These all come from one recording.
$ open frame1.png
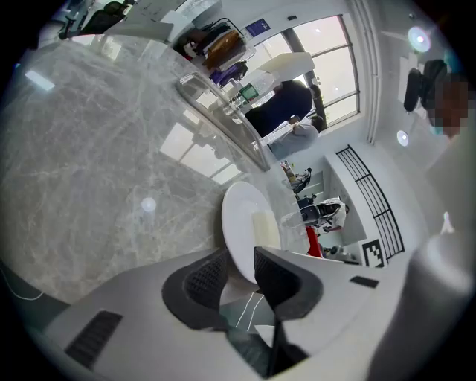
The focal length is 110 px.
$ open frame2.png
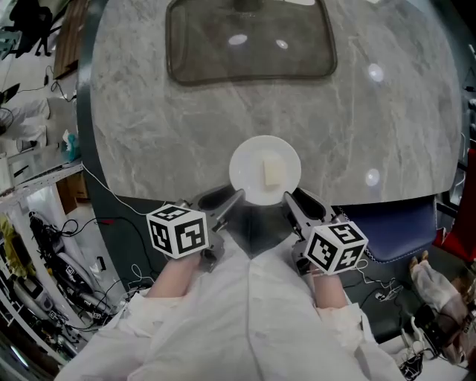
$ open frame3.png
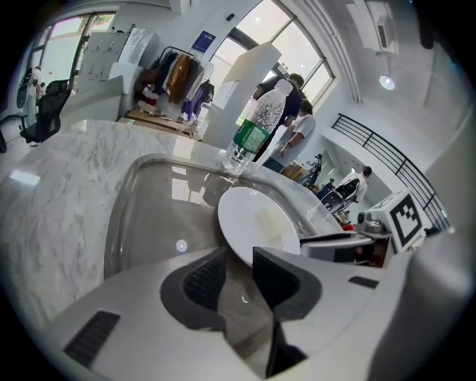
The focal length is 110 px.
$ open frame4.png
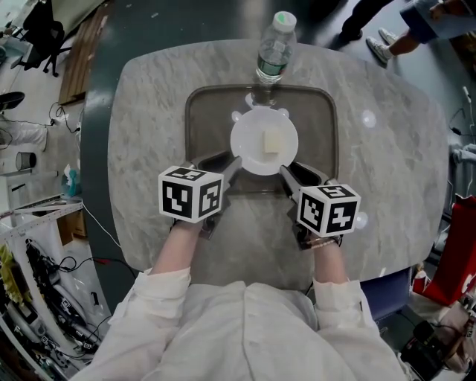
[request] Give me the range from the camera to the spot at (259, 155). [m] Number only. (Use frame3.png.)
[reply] 1.204
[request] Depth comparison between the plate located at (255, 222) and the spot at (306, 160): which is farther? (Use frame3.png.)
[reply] spot at (306, 160)
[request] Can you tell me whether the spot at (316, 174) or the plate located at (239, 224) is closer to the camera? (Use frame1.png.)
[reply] plate located at (239, 224)
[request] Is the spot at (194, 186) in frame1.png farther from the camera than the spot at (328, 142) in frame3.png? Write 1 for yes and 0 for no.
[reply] 0
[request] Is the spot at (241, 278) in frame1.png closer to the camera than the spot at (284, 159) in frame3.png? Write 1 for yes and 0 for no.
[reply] 1
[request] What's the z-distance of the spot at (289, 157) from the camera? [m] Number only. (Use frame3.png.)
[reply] 1.283
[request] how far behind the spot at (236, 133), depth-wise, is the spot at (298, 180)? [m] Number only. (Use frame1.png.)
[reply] 3.999
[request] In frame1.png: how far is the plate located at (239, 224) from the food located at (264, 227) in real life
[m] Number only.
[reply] 0.049
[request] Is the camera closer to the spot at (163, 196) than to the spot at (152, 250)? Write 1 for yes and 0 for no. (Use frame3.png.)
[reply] 0
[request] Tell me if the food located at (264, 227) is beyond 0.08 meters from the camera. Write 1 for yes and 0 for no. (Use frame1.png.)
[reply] 1
